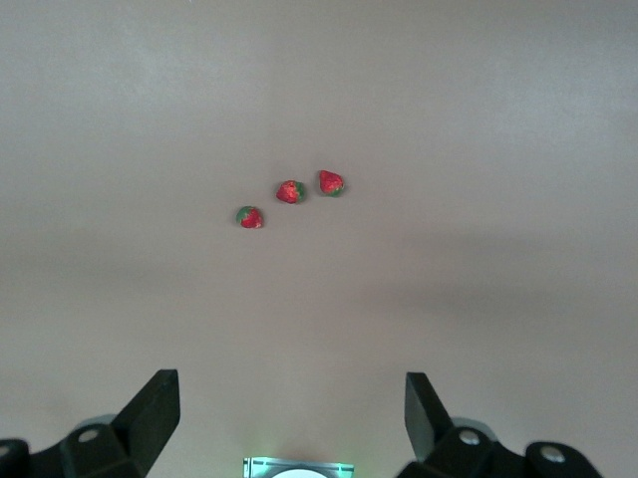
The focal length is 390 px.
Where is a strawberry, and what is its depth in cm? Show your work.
Location: (249, 218)
Edge pixels: (236, 217), (261, 217)
Apparent size = 261 − 236 = 25 px
Real size ≈ 3.5 cm
Depth = focal length × real size ÷ apparent size = 390 × 3.5 ÷ 25 = 54.6 cm
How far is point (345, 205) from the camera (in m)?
0.56
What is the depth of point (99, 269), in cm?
58.6
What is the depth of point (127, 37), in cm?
49.9
